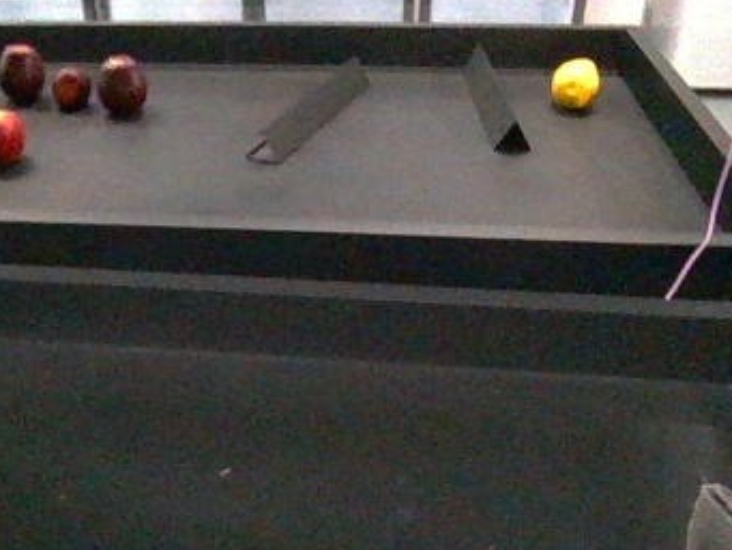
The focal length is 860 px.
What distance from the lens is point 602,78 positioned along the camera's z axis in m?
1.507

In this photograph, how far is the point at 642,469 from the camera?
71.5cm

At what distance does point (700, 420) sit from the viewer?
773mm

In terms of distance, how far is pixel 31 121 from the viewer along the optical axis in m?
1.304

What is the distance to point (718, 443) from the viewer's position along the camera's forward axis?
746 mm

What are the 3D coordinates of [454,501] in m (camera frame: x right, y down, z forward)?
(0.068, 0.177, 0.670)

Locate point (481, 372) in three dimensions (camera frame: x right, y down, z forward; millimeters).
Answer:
(107, 92, 817)

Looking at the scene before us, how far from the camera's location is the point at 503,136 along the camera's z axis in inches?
48.31

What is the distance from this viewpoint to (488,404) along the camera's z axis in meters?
0.775

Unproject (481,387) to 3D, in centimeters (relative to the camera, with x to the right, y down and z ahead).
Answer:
(10.5, 10.4, 79.7)

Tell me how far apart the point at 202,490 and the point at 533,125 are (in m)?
0.854

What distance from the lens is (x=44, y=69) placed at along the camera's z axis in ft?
4.542

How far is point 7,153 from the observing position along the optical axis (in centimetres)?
115.0
